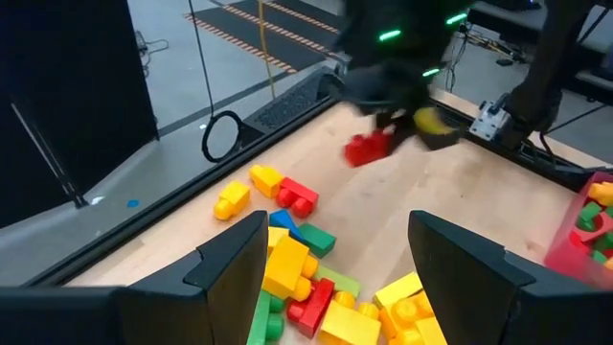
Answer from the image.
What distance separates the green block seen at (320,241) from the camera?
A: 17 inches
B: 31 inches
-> A
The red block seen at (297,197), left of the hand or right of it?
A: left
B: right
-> A
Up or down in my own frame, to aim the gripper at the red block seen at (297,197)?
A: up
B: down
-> B
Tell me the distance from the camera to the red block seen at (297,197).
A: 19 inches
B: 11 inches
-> A
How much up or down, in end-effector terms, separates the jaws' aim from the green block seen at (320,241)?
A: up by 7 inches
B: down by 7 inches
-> B
